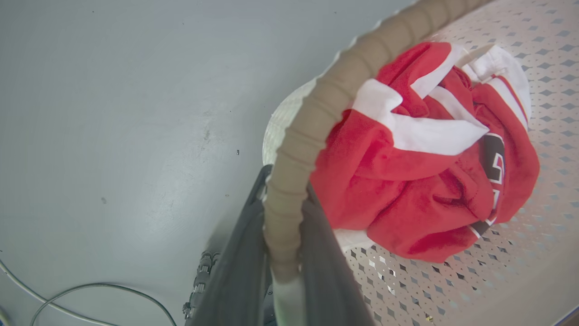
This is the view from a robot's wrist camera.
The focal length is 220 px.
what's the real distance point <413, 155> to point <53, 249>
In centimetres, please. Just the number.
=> 68.9
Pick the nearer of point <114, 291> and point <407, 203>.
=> point <407, 203>
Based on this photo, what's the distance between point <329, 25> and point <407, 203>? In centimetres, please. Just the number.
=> 40.8
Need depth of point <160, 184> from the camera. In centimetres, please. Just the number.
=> 45.6
